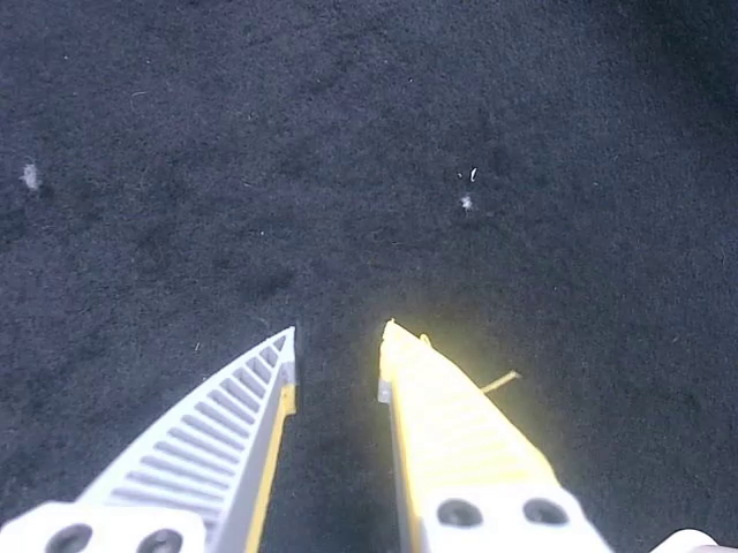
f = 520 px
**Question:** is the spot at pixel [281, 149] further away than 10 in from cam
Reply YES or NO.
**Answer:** NO

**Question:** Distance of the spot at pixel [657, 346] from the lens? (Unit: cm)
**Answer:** I'd estimate 24.1 cm.

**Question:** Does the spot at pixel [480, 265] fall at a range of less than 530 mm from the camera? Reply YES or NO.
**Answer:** YES

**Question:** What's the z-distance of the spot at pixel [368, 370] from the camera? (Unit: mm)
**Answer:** Estimated at 197 mm.

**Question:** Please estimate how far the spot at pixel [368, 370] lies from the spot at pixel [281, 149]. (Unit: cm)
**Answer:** 9.4 cm

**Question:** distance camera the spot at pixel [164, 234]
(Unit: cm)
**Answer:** About 18.9 cm.

